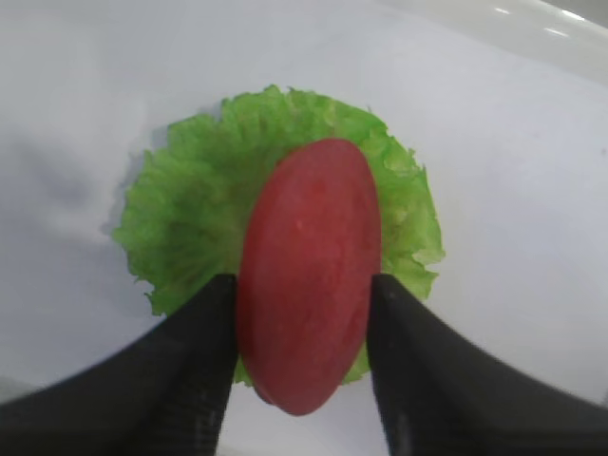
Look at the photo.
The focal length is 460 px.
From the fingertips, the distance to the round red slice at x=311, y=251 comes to 2 centimeters.
